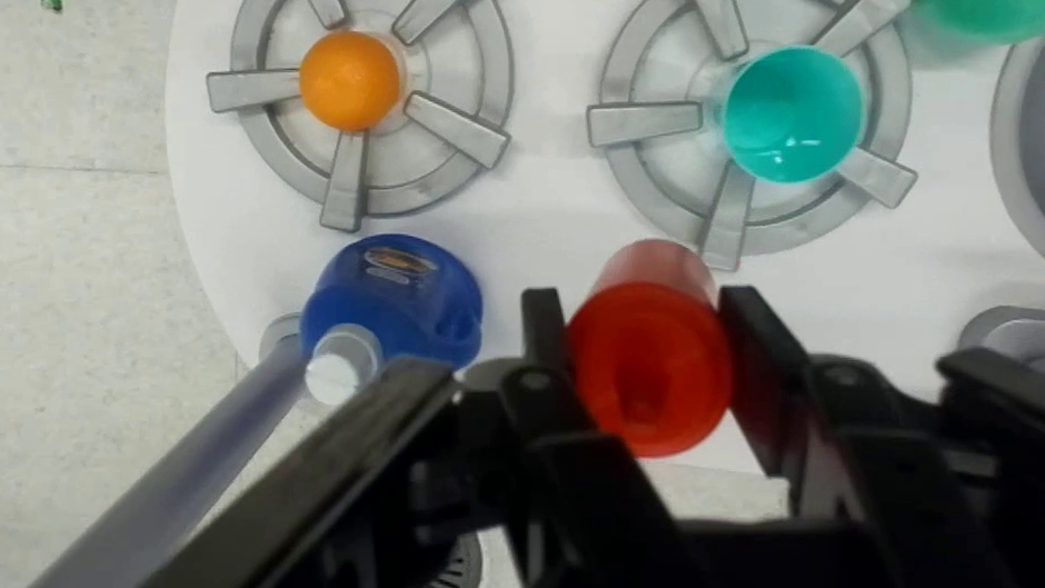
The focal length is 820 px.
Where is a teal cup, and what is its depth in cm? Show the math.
Position in the image: (794, 99)
Opposite edges: (772, 51), (814, 178)
Size in pixels = √((814 - 772)² + (178 - 51)²) = 134 px
Physical size ≈ 4.8 cm
Distance = focal length · physical size / size in pixels = 820 · 4.8 / 134 = 29.4 cm
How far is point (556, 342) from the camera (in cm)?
14.2
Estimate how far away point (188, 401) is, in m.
0.961
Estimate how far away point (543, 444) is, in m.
0.102
